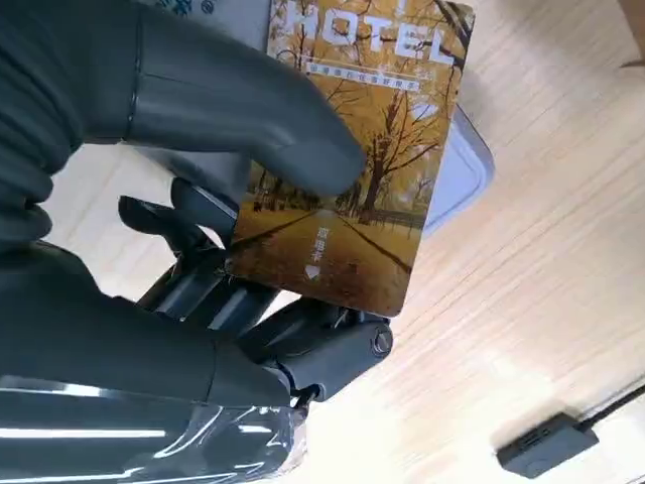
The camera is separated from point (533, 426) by 11.8 inches.
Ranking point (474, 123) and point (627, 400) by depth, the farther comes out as point (627, 400).
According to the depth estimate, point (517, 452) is 12.2 inches from the camera.
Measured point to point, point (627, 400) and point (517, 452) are 3.4 inches apart.
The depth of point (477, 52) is 5.7 inches.
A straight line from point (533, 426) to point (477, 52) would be 10.6 inches long.
